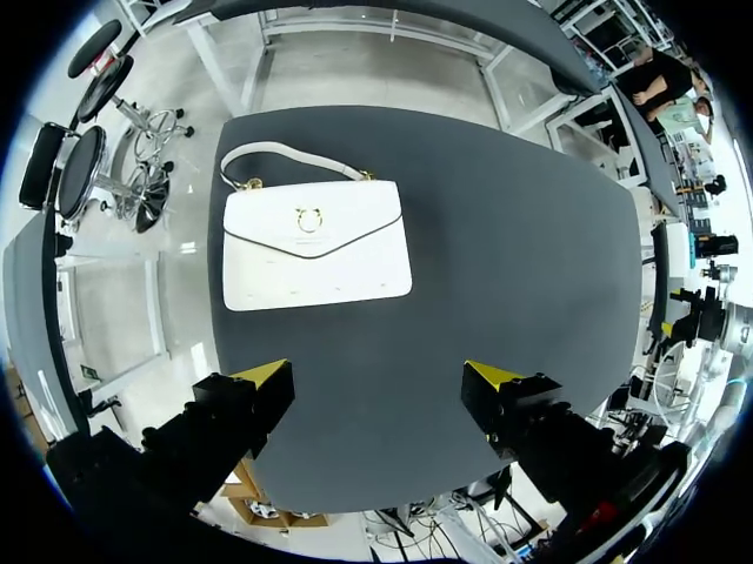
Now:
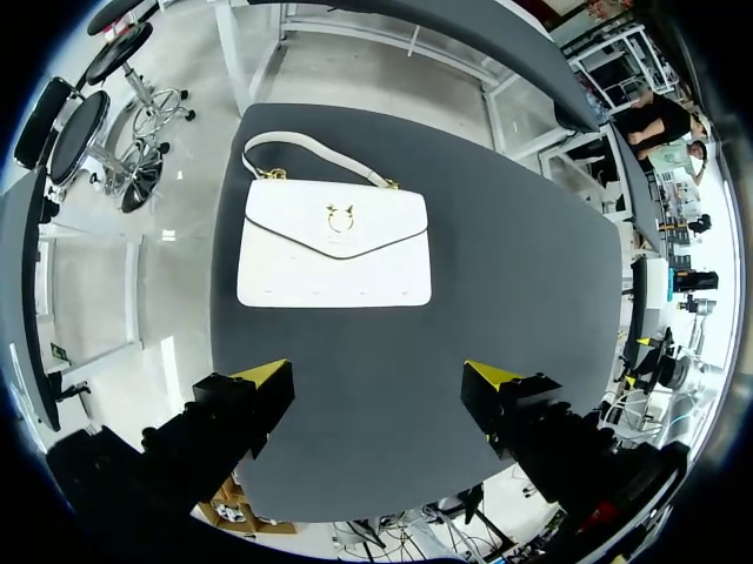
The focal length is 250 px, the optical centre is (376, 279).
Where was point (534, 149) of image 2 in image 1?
[538, 120]
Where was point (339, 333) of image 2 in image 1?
[330, 328]
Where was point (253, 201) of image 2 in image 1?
[229, 214]
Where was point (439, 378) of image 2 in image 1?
[440, 368]
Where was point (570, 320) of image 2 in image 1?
[585, 296]
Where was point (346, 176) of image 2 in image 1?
[322, 175]
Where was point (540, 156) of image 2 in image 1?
[547, 126]
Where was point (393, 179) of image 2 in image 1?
[368, 170]
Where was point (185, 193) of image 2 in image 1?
[195, 206]
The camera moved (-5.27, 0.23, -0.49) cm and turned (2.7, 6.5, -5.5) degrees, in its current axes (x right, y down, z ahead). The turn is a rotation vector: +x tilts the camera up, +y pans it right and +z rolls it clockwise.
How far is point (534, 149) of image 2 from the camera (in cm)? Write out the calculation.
In image 1: (538, 120)
Lens distortion: too large to triangulate
Estimated depth ≈ 105.9 cm
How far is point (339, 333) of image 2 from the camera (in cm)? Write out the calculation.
In image 1: (330, 328)
Lens distortion: small
Corrected for the turn = (330, 328) rotated by (-2.7, -6.5, 5.5) degrees = (294, 336)
Shift in x = 294 - 339 = -45 px
Pixels from centre = 294 - 376 = -82 px
Depth = (focal length * move right - pixels from centre * move ahead) / shift = (250 * (-5.27) - (-82) * (-0.49)) / (-45) = (-1317.5 - 40.18) / (-45) = -1357.68 / (-45) = 30.2 cm
